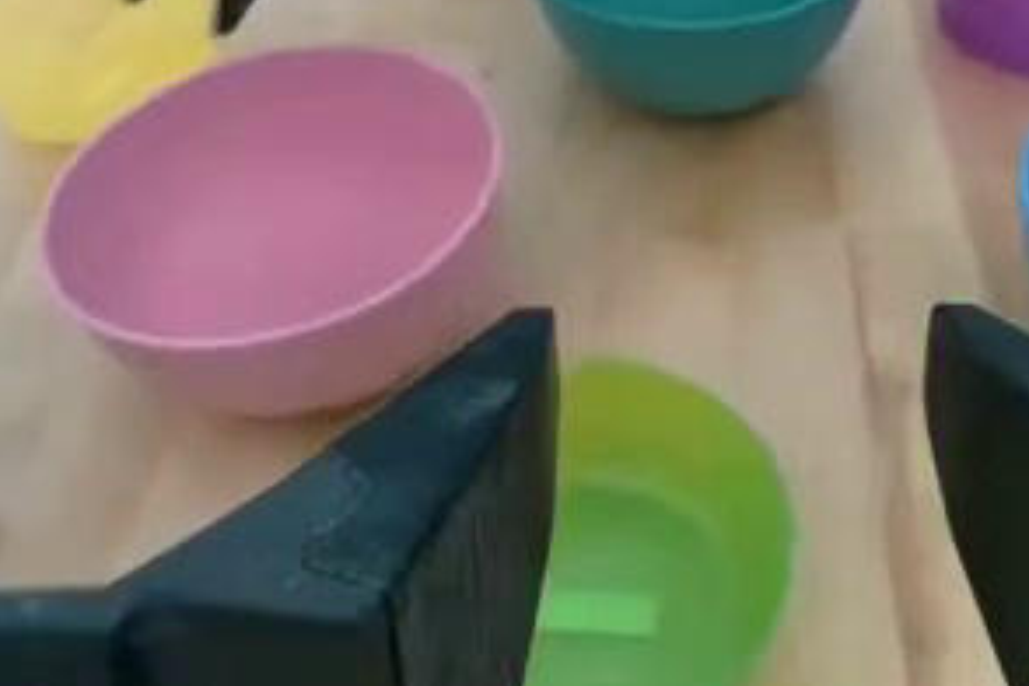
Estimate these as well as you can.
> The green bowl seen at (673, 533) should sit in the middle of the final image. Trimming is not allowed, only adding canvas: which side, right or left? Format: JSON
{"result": "right"}
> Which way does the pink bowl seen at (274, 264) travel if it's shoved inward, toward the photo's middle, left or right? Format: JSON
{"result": "right"}
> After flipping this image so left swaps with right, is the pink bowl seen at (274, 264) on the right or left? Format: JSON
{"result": "right"}
